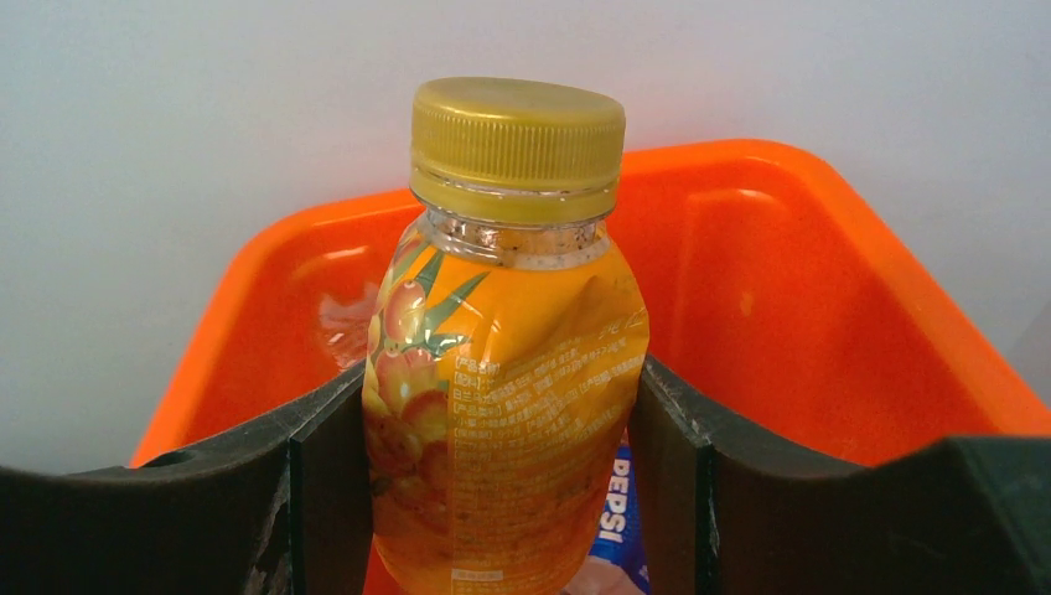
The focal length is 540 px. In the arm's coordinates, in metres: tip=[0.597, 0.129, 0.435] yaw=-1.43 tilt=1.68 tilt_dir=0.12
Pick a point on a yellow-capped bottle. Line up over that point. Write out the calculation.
Yellow-capped bottle: pixel (508, 373)
Spot straight below the gripper: (514, 362)
Error right in the picture: about 0.008 m
Error up in the picture: about -0.036 m
Picture right, in the arm's axes = (cos(yaw), sin(yaw)) = (cos(-1.43), sin(-1.43)) = (0.140, -0.990)
Picture up, in the arm's axes = (-sin(yaw), cos(yaw)) = (0.990, 0.140)
Move = error right * picture right + error up * picture up = 0.008 * (0.140, -0.990) + (-0.036) * (0.990, 0.140) = (-0.035, -0.013) m
New position = tip + move = (0.597, 0.129) + (-0.035, -0.013) = (0.562, 0.116) m
Length of the move = sqrt((-0.035)^2 + (-0.013)^2) = 0.037 m
Lined up before moving (within 0.02 m)? 0.037 >= 0.02, so no
